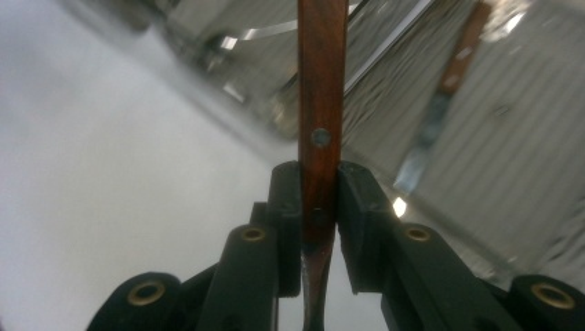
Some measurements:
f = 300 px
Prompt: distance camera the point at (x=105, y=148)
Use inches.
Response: 10.3 in

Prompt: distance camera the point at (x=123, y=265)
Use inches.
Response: 8.9 in

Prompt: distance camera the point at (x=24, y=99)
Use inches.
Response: 11.4 in

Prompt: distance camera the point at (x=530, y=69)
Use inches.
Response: 9.6 in

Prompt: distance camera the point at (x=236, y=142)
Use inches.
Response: 9.8 in

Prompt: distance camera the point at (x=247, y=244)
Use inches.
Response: 2.5 in

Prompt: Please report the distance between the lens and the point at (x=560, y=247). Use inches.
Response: 7.6 in

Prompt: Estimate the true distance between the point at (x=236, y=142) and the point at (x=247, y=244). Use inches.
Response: 7.6 in

